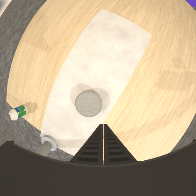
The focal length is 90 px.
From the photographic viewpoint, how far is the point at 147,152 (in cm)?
34.8

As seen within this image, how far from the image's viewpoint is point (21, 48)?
26.1 centimetres

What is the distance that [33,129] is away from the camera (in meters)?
1.259

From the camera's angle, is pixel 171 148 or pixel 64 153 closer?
pixel 171 148

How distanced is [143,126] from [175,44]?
15.55 inches

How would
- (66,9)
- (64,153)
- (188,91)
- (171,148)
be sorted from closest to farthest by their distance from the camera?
(66,9) < (188,91) < (171,148) < (64,153)

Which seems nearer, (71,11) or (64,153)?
(71,11)

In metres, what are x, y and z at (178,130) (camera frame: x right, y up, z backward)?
(0.443, -0.183, -0.315)

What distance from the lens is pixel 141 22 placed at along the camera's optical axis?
0.222 metres

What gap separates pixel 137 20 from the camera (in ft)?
0.726

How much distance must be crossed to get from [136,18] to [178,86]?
1.090 feet

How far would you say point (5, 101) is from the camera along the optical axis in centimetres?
119.6

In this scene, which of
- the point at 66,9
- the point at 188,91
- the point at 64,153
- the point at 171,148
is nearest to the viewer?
the point at 66,9

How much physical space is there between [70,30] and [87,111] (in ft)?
0.981

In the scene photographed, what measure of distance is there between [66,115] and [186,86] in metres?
0.555

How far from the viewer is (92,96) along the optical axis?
10.23 inches

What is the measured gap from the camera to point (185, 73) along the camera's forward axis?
0.825ft

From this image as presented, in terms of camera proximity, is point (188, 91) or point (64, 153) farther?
point (64, 153)

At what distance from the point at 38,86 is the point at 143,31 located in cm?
46.7

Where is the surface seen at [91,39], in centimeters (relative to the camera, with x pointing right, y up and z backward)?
(-2.5, 19.9, -25.3)

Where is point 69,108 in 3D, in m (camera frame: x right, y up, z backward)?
(-0.104, -0.039, -0.310)

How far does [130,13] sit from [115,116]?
415 mm

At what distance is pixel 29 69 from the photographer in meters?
0.284
